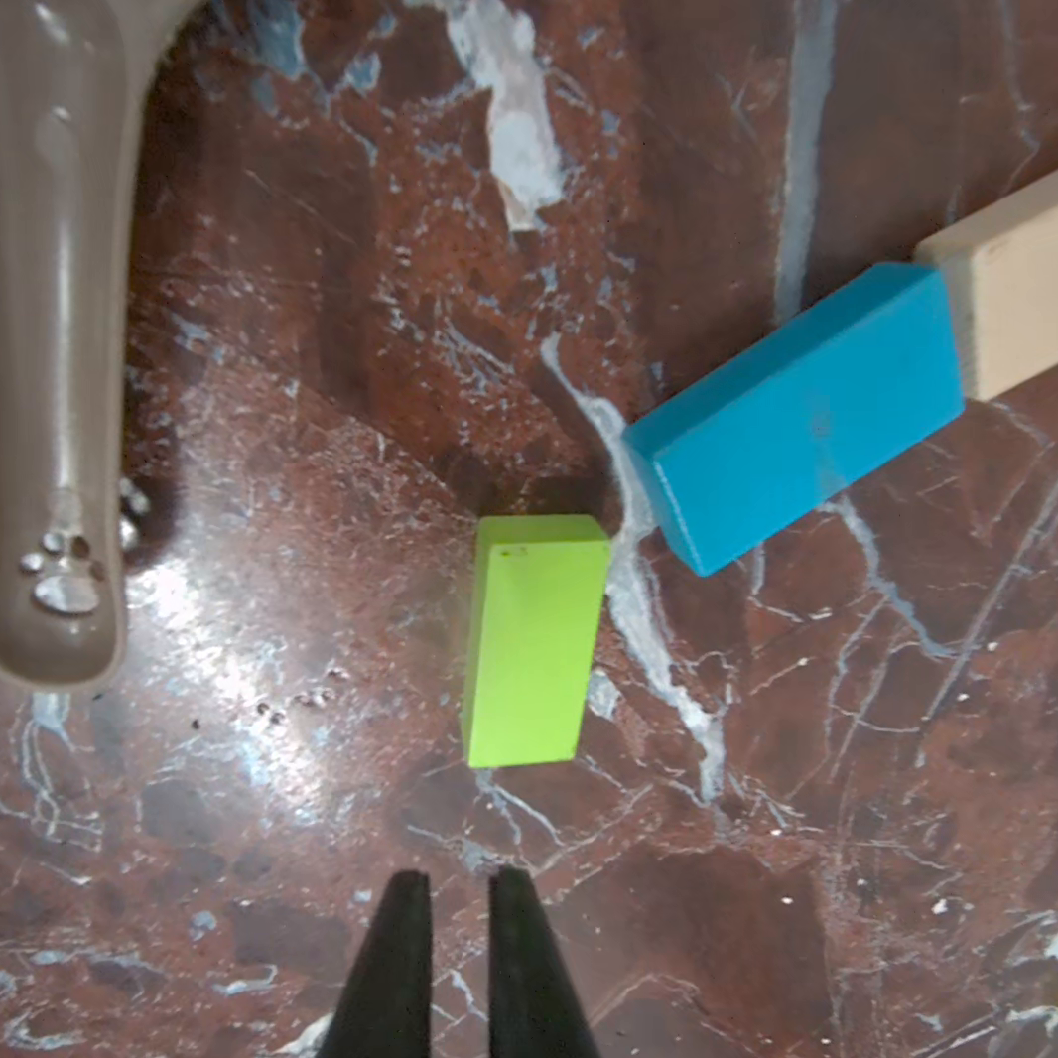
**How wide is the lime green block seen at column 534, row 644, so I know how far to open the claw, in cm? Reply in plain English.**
The lime green block seen at column 534, row 644 is roughly 2.6 cm across.

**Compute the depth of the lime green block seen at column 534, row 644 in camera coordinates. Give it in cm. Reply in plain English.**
Measured from the camera, the lime green block seen at column 534, row 644 is 13.3 cm away.

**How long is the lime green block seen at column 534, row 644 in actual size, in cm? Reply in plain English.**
In real life, the lime green block seen at column 534, row 644 is about 5.2 cm long.

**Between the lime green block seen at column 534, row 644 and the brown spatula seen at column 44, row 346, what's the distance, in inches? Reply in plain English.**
In the real scene, the lime green block seen at column 534, row 644 and the brown spatula seen at column 44, row 346 are separated by 3.7 in, point to point.

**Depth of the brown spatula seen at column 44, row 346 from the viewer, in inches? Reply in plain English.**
The estimated depth of the brown spatula seen at column 44, row 346 from the camera is 3.5 in.

